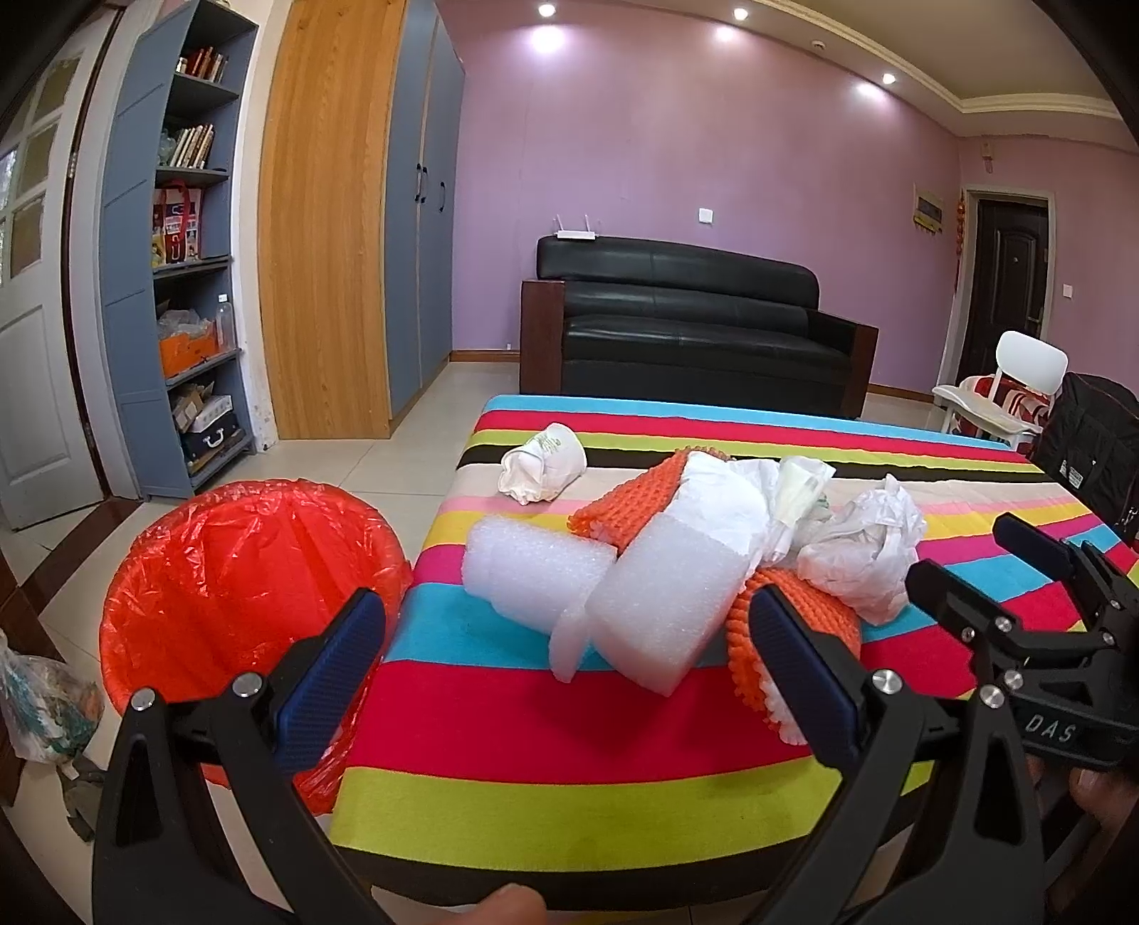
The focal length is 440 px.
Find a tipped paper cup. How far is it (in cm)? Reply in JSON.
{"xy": [545, 460], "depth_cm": 34.2}
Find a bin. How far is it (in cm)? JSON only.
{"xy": [235, 570], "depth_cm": 32.0}
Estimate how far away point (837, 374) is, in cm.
189.8
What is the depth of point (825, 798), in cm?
13.4
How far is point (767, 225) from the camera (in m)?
2.224
